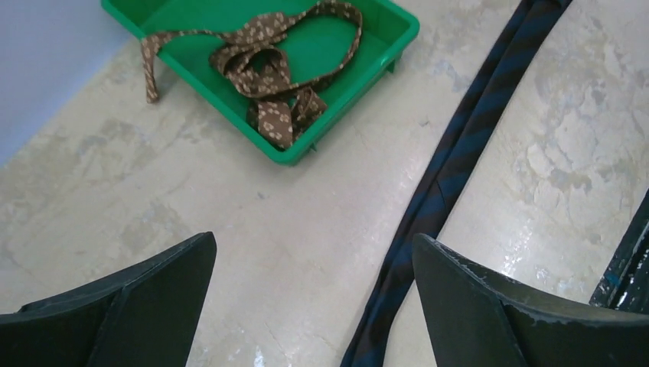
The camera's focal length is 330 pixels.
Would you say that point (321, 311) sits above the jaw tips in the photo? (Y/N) N.
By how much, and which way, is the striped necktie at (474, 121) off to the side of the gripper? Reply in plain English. Centering the tool tip on the striped necktie at (474, 121) calls for a sideways translation of 19.0 cm right.
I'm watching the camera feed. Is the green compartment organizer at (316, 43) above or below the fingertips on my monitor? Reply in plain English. The green compartment organizer at (316, 43) appears above the fingertips in the image.
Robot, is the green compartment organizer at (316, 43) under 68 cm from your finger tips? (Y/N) Y.
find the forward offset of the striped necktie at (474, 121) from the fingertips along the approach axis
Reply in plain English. The gripper's remaining advance to be level with the striped necktie at (474, 121) is 25.5 cm.
